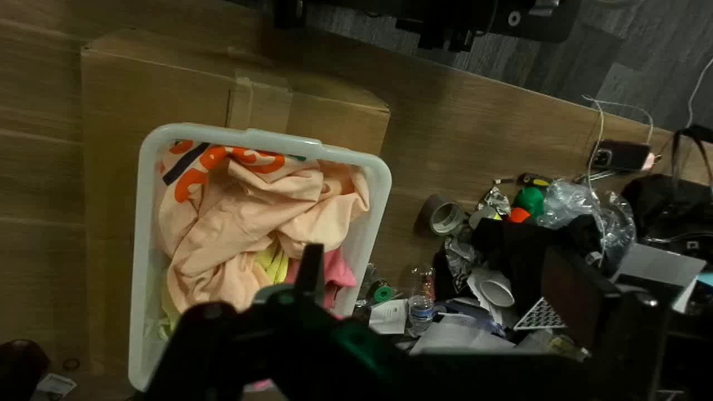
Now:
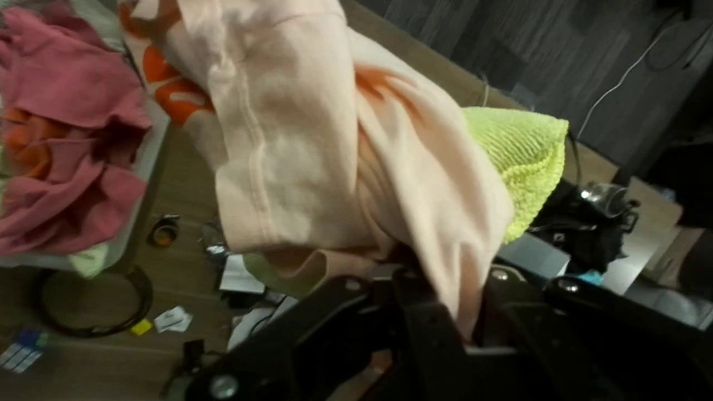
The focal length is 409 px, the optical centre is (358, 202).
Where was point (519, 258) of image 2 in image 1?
[652, 273]
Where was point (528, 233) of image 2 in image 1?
[656, 245]
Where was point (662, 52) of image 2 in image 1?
out of view
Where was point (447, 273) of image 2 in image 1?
moved
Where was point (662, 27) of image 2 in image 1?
out of view
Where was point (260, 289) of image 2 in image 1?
[401, 333]
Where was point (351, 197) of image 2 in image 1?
out of view
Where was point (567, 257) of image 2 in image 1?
[702, 264]
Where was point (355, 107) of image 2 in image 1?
out of view
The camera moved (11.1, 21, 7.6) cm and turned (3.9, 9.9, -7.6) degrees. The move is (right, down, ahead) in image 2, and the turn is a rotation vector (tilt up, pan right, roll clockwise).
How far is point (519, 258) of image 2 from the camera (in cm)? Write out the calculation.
Same point in image 1: (652, 273)
Lens distortion: small
With the camera's turn undone = (652, 273) rotated by (-3.9, -9.9, 7.6) degrees = (547, 325)
Shift in y = 325 - 258 = 67 px
Pixels from centre = 325 - 202 = 123 px
Depth = (focal length * move down - pixels from centre * move ahead) / shift = (409 * 21 - 123 * 7.6) / 67 = (8589 - 934.8) / 67 = 7654.2 / 67 = 114.2 cm
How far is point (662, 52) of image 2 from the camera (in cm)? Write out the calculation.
Same point in image 1: out of view, so can't triangulate
Depth: about 217.9 cm
